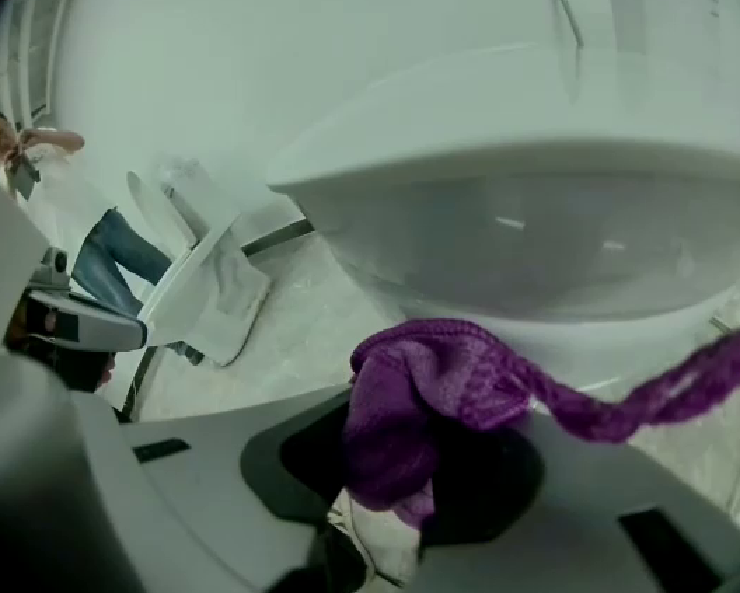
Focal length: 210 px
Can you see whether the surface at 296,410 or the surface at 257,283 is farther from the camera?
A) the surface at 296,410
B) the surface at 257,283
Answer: B
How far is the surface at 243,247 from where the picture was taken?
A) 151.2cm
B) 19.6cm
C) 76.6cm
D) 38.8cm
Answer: A
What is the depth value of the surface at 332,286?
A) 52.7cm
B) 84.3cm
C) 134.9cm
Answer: B
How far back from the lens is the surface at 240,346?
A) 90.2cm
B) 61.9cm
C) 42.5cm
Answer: A
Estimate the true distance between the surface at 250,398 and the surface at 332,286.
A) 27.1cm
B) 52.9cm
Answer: B
